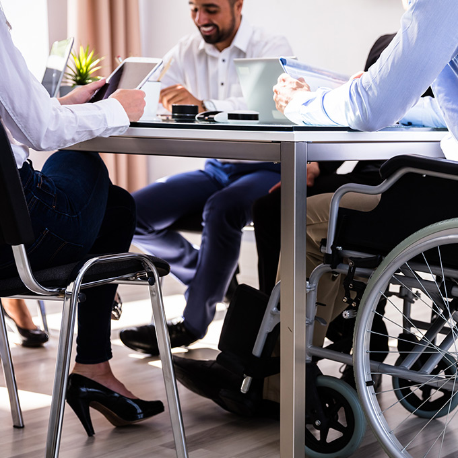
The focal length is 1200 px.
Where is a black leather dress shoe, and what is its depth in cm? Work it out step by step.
Pixel: (222, 388)
Endpoints: (172, 361), (278, 417)
Size in pixels = √((278 - 172)² + (417 - 361)²) = 120 px
True size ≈ 28.0 cm
Depth = focal length · true size / size in pixels = 1200 · 28.0 / 120 = 280.0 cm
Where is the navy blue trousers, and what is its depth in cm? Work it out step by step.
Pixel: (218, 227)
Endpoints: (186, 327), (225, 162)
Size in pixels = √((225 - 186)² + (327 - 162)²) = 170 px
True size ≈ 50.8 cm
Depth = focal length · true size / size in pixels = 1200 · 50.8 / 170 = 358.6 cm
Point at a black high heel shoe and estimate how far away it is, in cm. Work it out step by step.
Pixel: (106, 404)
Endpoints: (65, 393), (162, 411)
Size in pixels = √((162 - 65)² + (411 - 393)²) = 99 px
True size ≈ 22.8 cm
Depth = focal length · true size / size in pixels = 1200 · 22.8 / 99 = 276.4 cm
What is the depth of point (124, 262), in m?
2.429
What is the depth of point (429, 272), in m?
2.415
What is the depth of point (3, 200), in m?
2.137
